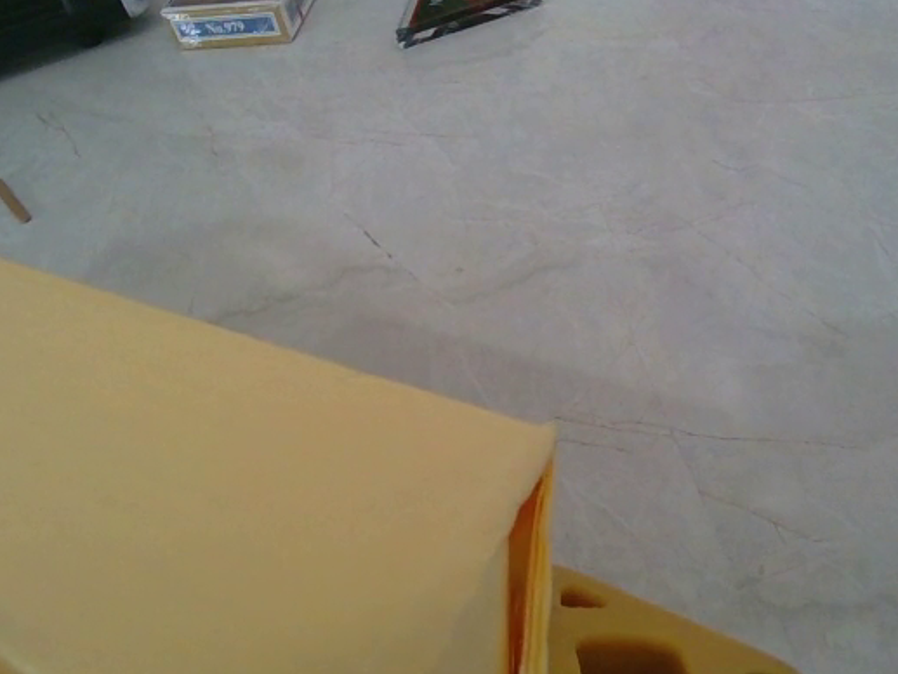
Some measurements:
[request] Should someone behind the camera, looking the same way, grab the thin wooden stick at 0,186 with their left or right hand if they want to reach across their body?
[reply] Right.
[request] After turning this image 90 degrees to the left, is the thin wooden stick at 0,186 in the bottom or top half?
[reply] Bottom.
